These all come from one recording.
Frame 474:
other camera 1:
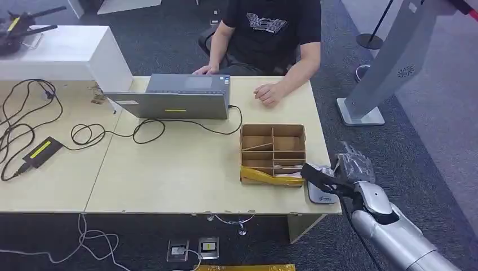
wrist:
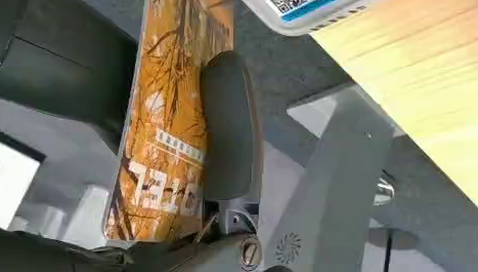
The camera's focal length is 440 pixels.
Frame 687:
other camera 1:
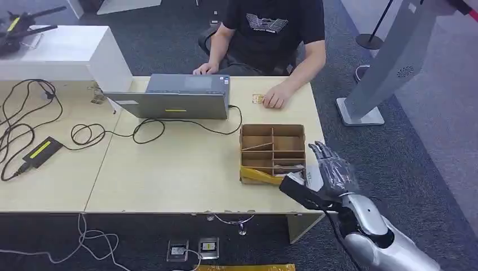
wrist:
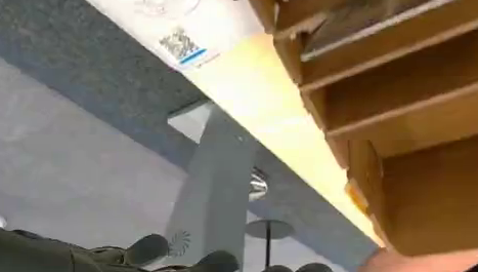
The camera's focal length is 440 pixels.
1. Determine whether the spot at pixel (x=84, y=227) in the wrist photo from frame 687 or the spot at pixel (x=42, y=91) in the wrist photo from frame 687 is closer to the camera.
The spot at pixel (x=42, y=91) in the wrist photo from frame 687 is closest.
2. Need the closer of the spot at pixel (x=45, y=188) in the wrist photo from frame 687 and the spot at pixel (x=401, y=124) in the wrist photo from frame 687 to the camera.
The spot at pixel (x=401, y=124) in the wrist photo from frame 687 is in front.
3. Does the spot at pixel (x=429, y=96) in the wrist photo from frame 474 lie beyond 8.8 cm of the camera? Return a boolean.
true
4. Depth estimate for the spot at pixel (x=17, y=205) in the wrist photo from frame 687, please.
It's 237 cm away.
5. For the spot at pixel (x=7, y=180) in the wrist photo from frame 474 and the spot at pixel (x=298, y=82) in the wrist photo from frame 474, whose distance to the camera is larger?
I'd go with the spot at pixel (x=7, y=180) in the wrist photo from frame 474.
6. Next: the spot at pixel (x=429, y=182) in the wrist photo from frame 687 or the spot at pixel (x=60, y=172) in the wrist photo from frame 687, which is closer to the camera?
The spot at pixel (x=429, y=182) in the wrist photo from frame 687 is nearer the lens.
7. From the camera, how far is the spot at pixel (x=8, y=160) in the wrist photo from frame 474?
229 cm or so.
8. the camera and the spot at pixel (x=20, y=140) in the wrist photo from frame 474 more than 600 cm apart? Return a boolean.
false
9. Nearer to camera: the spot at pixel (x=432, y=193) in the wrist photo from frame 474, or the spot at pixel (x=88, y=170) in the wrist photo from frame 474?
That's the spot at pixel (x=432, y=193) in the wrist photo from frame 474.
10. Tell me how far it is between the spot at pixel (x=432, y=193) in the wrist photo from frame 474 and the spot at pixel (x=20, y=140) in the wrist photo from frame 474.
Estimated: 206 cm.
